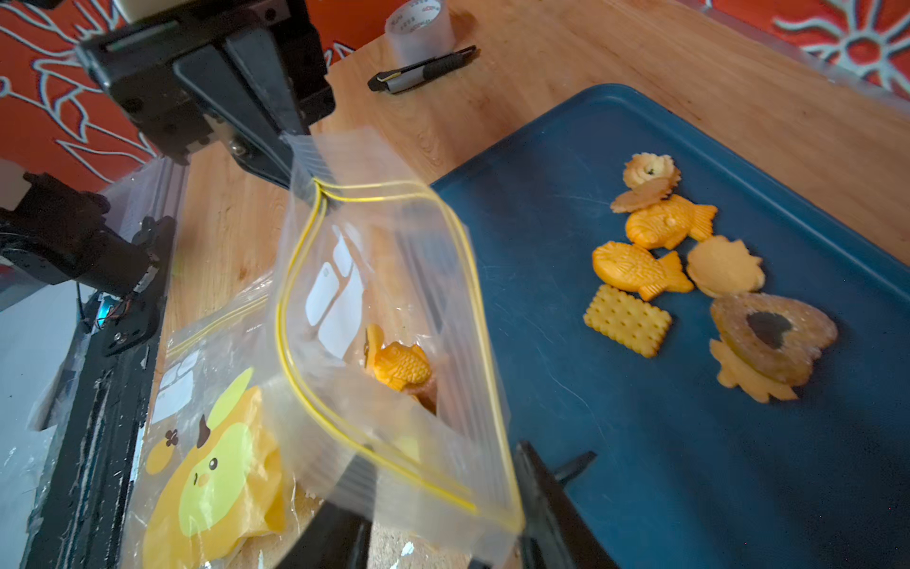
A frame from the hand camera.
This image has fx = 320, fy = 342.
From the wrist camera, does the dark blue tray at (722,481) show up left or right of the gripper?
right
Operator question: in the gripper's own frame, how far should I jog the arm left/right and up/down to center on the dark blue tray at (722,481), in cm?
right 15.5, down 8.8
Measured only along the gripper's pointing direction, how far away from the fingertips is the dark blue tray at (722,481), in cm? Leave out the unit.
5.1
